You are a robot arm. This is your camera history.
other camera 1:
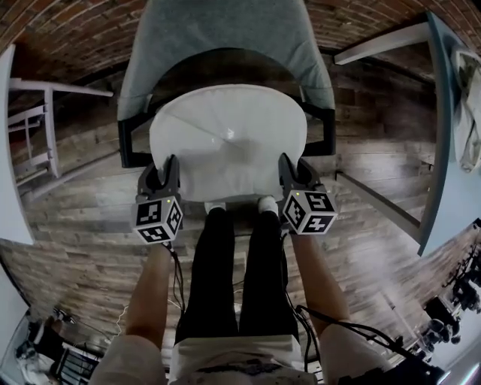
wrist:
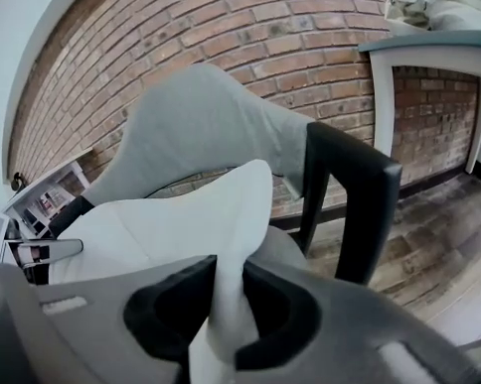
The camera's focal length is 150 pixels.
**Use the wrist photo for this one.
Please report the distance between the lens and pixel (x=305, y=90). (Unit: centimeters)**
41.8 cm

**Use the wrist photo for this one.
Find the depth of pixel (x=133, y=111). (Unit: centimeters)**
29.8 cm

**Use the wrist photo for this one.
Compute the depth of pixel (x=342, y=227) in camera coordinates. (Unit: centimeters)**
70.2 cm

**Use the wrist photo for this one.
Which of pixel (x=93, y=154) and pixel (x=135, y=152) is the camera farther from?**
pixel (x=93, y=154)

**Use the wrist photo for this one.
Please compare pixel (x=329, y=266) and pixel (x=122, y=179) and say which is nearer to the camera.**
pixel (x=122, y=179)

